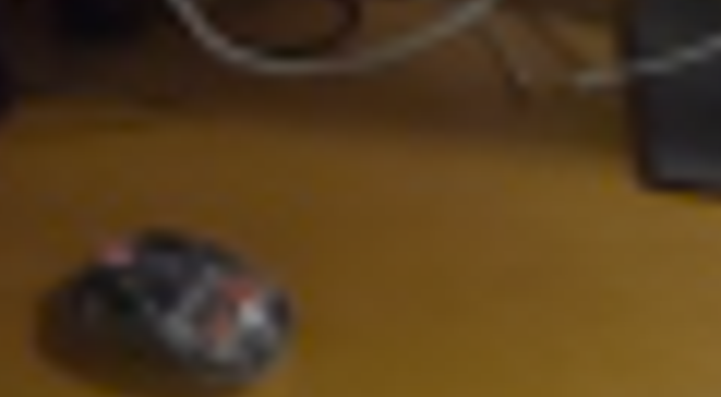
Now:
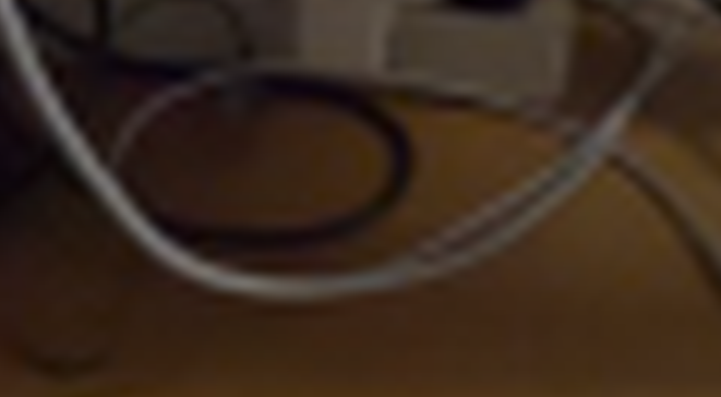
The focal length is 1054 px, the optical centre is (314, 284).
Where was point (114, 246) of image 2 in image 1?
[191, 53]
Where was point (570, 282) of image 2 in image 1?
[426, 81]
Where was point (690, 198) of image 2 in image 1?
[514, 46]
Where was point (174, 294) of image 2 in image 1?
[219, 75]
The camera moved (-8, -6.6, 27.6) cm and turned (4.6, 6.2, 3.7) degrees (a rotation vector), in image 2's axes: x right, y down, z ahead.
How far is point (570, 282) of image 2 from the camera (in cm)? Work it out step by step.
Match in image 1: (426, 81)
Lens distortion: small
Corrected for the turn = (426, 81) rotated by (-4.6, -6.2, -3.7) degrees = (301, 165)
Parallax in x = 301 - 570 = -269 px
Pixels from centre = 301 - 314 = -13 px
Depth = (focal length · move right - pixels from centre · move ahead) / parallax = (1054 · (-8) - (-13) · 27.6) / (-269) = (-8432 - (-358.8)) / (-269) = -8073.2 / (-269) = 30.0 cm
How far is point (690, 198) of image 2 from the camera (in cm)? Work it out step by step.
Match in image 1: (514, 46)
Lens distortion: too large to triangulate
Depth by eye ≈ 33.0 cm
